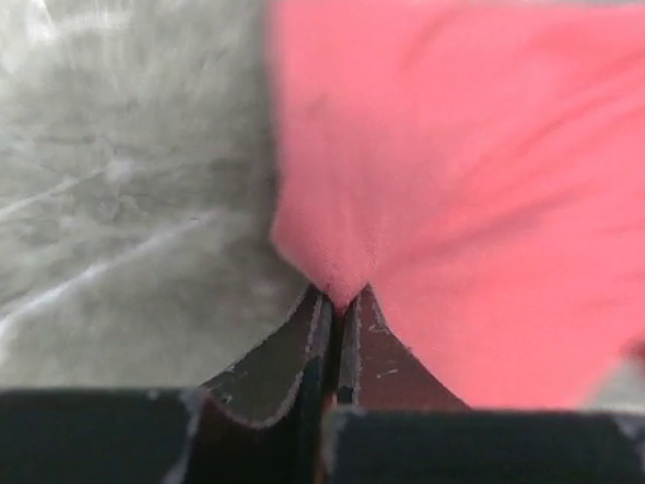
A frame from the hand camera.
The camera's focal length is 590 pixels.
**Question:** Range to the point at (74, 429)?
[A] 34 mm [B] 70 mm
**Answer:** A

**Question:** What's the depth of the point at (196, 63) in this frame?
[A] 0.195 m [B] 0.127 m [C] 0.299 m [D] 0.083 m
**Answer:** A

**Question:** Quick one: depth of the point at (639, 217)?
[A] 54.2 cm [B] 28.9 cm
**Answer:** B

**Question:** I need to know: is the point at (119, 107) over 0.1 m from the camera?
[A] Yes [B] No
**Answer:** A

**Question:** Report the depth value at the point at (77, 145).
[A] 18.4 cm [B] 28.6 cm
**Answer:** A

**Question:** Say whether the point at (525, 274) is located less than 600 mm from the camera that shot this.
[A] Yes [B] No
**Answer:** A

